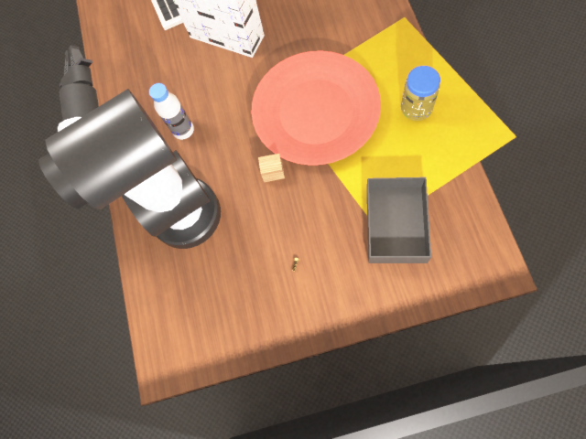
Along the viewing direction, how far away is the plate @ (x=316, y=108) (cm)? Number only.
96.4
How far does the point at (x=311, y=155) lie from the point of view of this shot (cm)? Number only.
92.3
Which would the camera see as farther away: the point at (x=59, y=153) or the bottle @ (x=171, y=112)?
bottle @ (x=171, y=112)
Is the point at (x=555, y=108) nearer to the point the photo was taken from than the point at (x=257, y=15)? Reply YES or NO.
NO
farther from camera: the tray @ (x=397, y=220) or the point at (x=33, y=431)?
point at (x=33, y=431)
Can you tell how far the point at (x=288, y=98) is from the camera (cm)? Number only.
97.7
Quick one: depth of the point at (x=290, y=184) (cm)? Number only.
92.7
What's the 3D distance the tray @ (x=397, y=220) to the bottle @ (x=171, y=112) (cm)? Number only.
45.0
